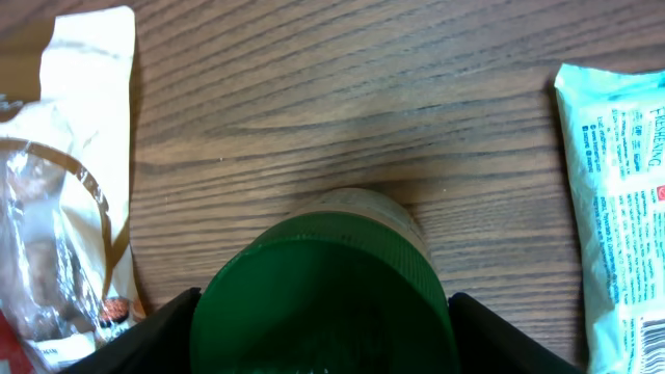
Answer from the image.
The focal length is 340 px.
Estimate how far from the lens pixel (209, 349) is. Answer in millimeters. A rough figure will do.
approx. 75 mm
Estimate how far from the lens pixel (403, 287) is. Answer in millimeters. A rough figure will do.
approx. 68 mm
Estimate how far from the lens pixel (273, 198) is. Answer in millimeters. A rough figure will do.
approx. 165 mm
